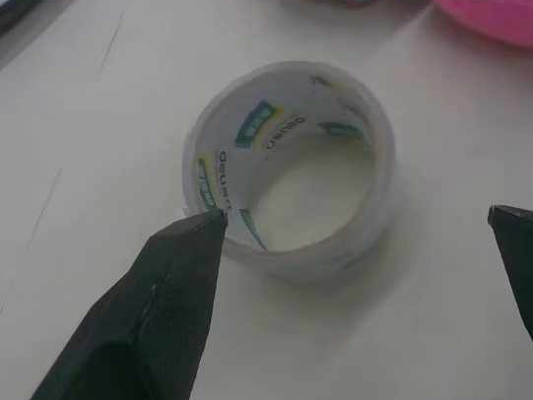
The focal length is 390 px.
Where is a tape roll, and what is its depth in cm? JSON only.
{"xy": [283, 102], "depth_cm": 17.2}
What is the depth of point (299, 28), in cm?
24.1
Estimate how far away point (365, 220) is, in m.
0.138
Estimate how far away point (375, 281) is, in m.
0.171
